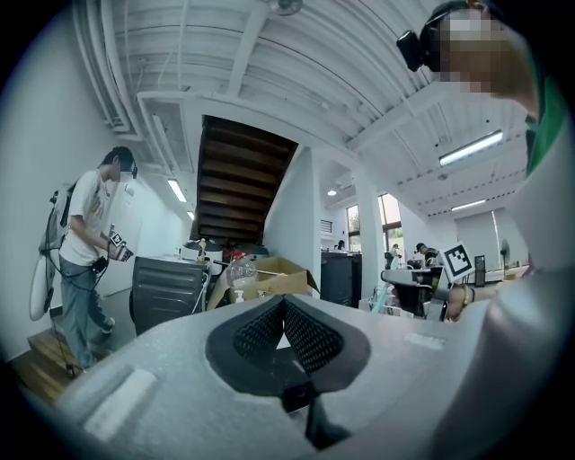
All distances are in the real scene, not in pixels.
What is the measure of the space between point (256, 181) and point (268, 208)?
0.554 m

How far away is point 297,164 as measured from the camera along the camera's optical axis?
2000 mm

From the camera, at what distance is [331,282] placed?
1461 millimetres

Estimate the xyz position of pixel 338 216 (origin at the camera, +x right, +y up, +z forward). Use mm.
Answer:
(2734, 613, 6812)

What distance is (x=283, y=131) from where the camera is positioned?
4.702 feet

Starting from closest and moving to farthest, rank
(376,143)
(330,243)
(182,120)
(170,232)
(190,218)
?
(182,120) → (376,143) → (170,232) → (190,218) → (330,243)

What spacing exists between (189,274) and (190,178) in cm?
258.9

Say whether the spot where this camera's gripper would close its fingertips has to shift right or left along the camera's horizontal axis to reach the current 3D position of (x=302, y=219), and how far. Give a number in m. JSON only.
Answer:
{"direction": "right", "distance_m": 0.197}

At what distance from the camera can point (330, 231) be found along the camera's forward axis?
252.09 inches

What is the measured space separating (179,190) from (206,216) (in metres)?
1.143

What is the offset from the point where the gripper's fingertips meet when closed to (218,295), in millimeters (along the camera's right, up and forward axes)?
(-468, -410, 713)

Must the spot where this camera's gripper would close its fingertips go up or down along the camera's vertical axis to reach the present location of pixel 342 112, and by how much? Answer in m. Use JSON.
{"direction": "up", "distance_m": 1.497}

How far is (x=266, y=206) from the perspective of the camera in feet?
8.211

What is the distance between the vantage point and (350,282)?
5.438 ft

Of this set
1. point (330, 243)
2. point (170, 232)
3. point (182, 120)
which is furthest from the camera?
point (330, 243)

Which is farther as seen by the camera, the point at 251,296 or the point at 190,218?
the point at 190,218

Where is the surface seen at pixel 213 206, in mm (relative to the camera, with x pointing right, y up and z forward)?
(-1318, 394, 2289)

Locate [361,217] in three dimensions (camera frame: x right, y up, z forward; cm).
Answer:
(110.7, 14.5, 183.5)

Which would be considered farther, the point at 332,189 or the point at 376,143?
the point at 332,189

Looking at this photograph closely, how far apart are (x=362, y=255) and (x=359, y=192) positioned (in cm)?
94.4

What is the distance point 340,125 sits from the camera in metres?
1.514

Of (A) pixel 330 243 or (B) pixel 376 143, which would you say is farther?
(A) pixel 330 243

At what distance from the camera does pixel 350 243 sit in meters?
6.571

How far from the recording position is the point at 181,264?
0.786 m

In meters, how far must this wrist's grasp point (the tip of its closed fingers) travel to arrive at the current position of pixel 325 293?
1.561

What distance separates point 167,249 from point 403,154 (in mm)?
6021

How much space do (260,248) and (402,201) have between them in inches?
150.50
